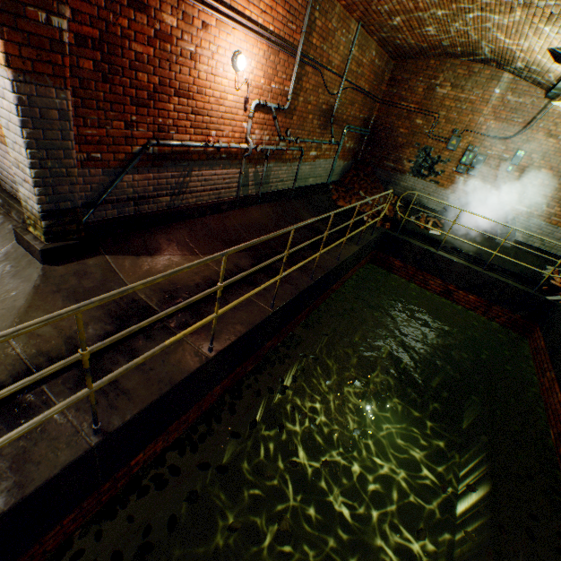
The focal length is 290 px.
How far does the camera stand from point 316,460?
7.57 metres

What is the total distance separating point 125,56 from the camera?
320cm

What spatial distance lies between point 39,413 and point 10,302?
4.36 feet

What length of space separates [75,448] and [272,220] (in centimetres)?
524

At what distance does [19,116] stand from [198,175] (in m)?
2.48

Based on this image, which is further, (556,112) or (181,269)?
(556,112)

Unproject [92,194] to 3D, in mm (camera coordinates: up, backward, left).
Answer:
(1076, -3612, 2358)

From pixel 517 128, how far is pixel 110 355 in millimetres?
11217

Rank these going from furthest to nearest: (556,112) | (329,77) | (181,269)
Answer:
(556,112)
(329,77)
(181,269)

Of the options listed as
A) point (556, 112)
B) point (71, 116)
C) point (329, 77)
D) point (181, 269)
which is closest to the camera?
point (181, 269)

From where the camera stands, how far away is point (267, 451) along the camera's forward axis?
23.3ft

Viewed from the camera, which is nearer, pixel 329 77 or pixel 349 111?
pixel 329 77

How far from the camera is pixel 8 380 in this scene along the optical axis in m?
2.42

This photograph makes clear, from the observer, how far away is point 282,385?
4628 mm

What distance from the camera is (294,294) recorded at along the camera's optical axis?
4.72 meters

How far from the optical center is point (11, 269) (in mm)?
3255

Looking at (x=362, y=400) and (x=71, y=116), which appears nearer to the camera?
(x=71, y=116)

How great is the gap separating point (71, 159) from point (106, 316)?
1.74 meters

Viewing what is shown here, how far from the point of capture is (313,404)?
8.64 metres

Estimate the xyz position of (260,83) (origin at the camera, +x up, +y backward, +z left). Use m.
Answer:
(3.46, -5.02, 0.35)

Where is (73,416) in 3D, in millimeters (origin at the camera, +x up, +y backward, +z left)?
(-1132, -2411, 1730)

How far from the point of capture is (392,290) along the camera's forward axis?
372 inches

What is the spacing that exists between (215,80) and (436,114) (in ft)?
26.0
